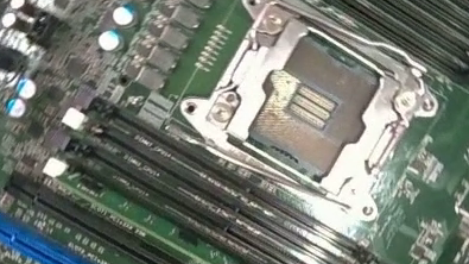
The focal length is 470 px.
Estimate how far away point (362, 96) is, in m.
0.214
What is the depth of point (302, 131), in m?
0.214
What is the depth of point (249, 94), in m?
0.206
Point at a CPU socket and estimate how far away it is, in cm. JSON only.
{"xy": [312, 105], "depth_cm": 21.4}
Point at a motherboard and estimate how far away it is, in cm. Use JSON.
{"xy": [222, 71], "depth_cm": 21.3}
